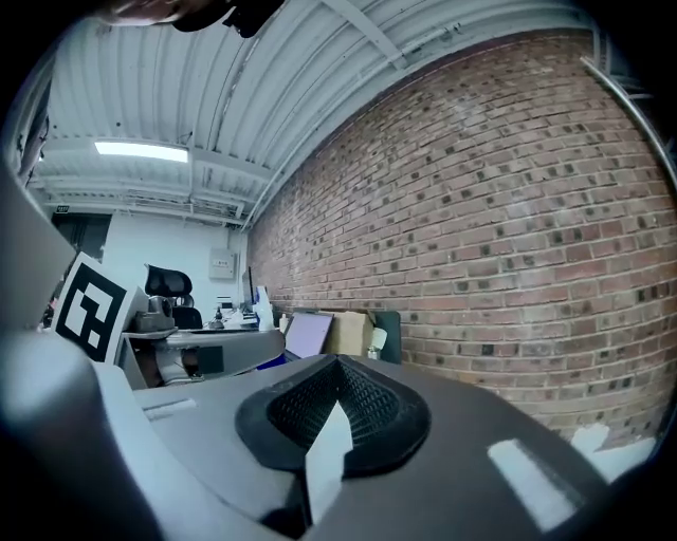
which one is more distant point (x=291, y=148) or point (x=332, y=162)
Answer:
point (x=291, y=148)
Point (x=243, y=201) and point (x=267, y=142): distance? Answer in centimeters. Just the number.
Answer:
114.0
Is point (x=453, y=168) or is point (x=243, y=201) the farther one from the camera?
Answer:
point (x=243, y=201)
What's the camera depth reading for point (x=267, y=142)? Answer in centimeters. Just the number.
Answer:
139.7
How much distance separates the camera from point (x=404, y=274)? Answer in centimeters. Just the number.
Answer:
65.2
Checking: how far is point (x=335, y=411) from my camera right now? Answer in centimeters. Just the number.
Answer:
33.6
Give the 3D distance separating point (x=335, y=411) and point (x=332, y=162). Answer in centimeters. Just the number.
Answer:
139.4
